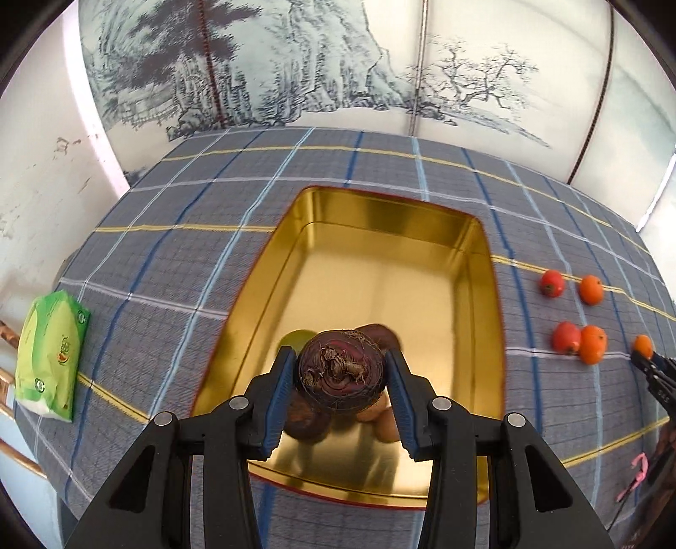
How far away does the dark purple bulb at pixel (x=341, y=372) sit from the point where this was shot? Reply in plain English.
The estimated depth of the dark purple bulb at pixel (x=341, y=372) from the camera is 3.9 inches.
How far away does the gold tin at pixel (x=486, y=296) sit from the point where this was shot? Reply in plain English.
The estimated depth of the gold tin at pixel (x=486, y=296) from the camera is 7.2 inches.
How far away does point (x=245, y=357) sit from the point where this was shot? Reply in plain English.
The estimated depth of point (x=245, y=357) from the camera is 7.2 inches.
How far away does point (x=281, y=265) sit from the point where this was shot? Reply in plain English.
The estimated depth of point (x=281, y=265) from the camera is 8.9 inches.
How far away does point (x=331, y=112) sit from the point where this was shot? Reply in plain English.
The estimated depth of point (x=331, y=112) from the camera is 20.7 inches.
